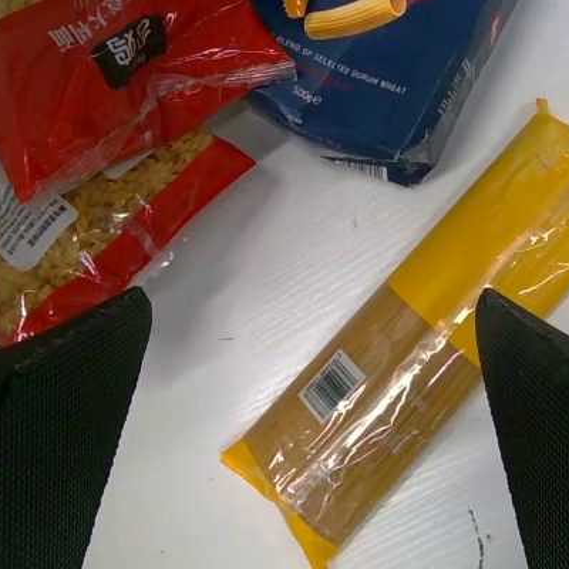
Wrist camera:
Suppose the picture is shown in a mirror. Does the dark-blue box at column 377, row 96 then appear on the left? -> Yes
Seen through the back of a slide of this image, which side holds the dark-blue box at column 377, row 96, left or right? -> Left
